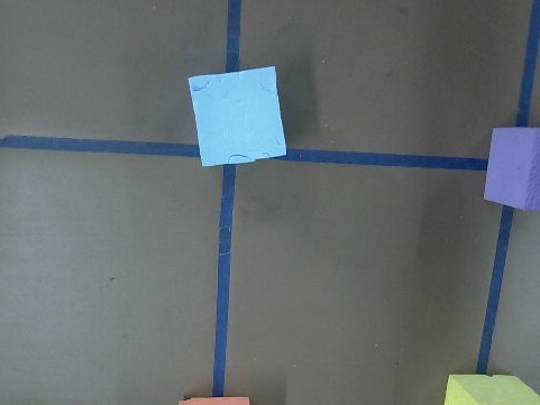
Before I do anything, I need to know how wide the resting blue block at 237,107 is. Answer in cm. Roughly is fine. Spell it out.

six centimetres

